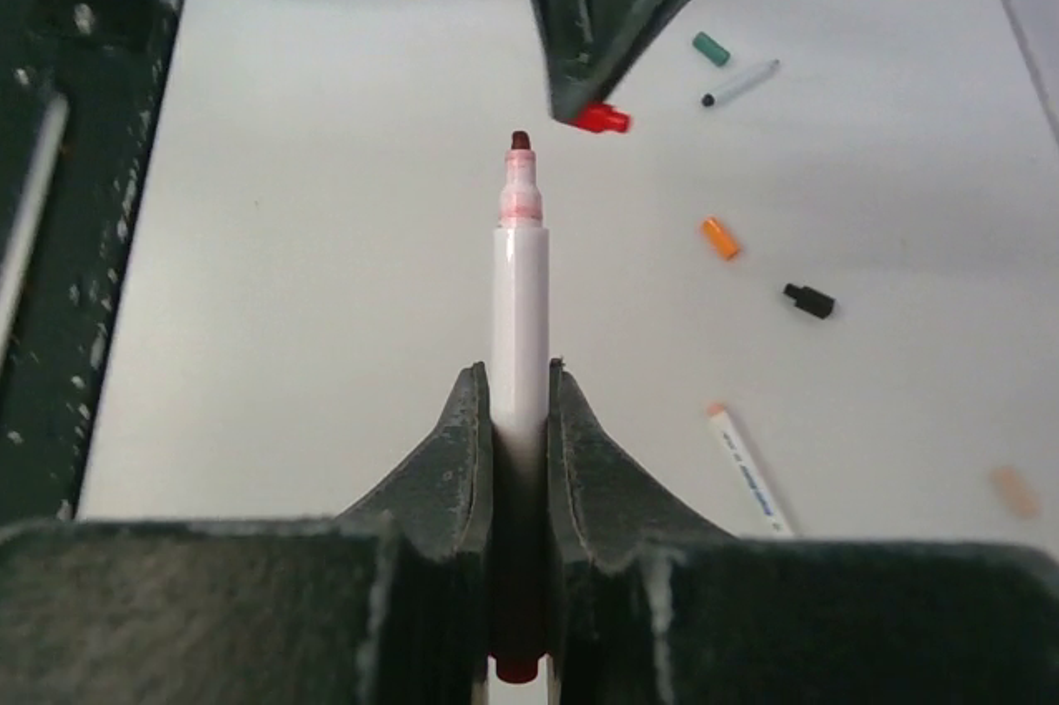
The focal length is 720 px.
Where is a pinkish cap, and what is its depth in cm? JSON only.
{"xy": [1015, 490], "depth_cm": 46.3}
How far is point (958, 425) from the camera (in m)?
0.475
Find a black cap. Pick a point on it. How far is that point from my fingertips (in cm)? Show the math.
Where the fingertips would meet: pixel (522, 388), depth: about 14.9 cm
Black cap: pixel (807, 302), depth: about 48.2 cm
Forward = object depth - fingertip depth = 48.2 - 14.9 = 33.3 cm
Right of the fingertips: about 18.8 cm
Down from the fingertips: about -2.0 cm
Straight-line distance = sqrt(forward^2 + right^2 + down^2) = sqrt(33.3^2 + 18.8^2 + (-2.0)^2) = 38.3 cm
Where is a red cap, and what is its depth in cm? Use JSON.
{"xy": [601, 118], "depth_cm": 32.7}
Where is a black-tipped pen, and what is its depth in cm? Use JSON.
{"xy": [741, 83], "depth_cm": 56.1}
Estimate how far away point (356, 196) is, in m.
0.461
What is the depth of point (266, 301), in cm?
42.3
